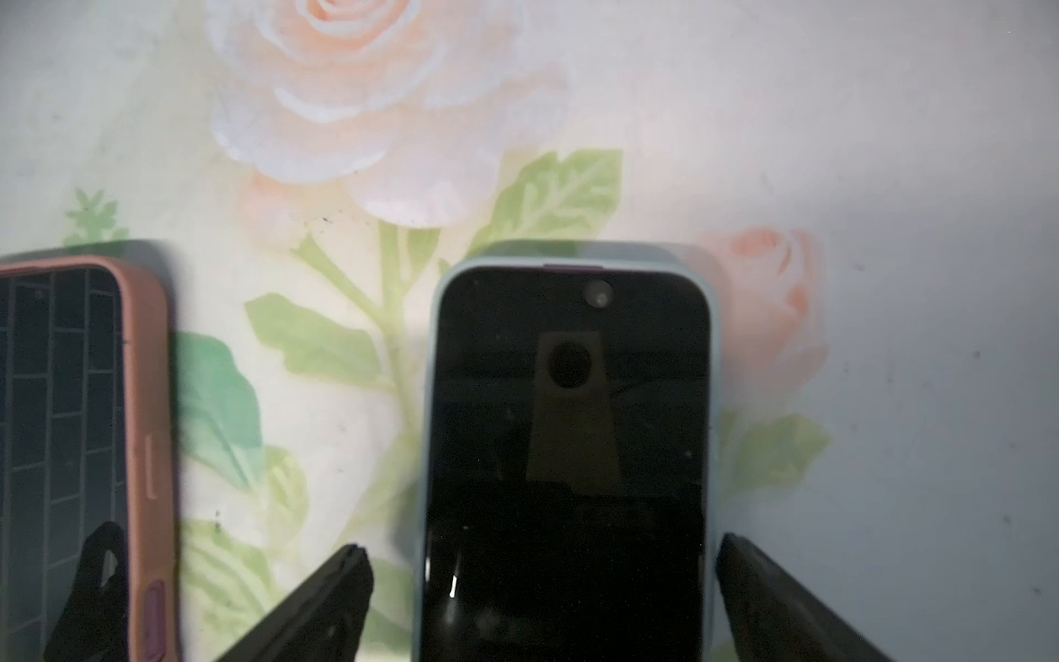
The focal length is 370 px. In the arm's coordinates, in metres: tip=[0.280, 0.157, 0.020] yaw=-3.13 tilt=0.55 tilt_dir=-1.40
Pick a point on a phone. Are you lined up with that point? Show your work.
Phone: pixel (568, 550)
Going straight down, the gripper lands at: (536, 555)
Offset right in the picture ≈ 0.008 m
Offset up in the picture ≈ 0.002 m
Picture right, in the arm's axes = (cos(yaw), sin(yaw)) = (cos(-3.13), sin(-3.13)) = (-1.000, -0.012)
Picture up, in the arm's axes = (-sin(yaw), cos(yaw)) = (0.012, -1.000)
Move = offset right * picture right + offset up * picture up = 0.008 * (-1.000, -0.012) + 0.002 * (0.012, -1.000) = (-0.008, -0.002) m
New position = tip + move = (0.280, 0.157) + (-0.008, -0.002) = (0.272, 0.155) m
Distance to move = sqrt((-0.008)^2 + (-0.002)^2) = 0.008 m
Lined up (within 0.02 m)? 0.008 < 0.02, so yes
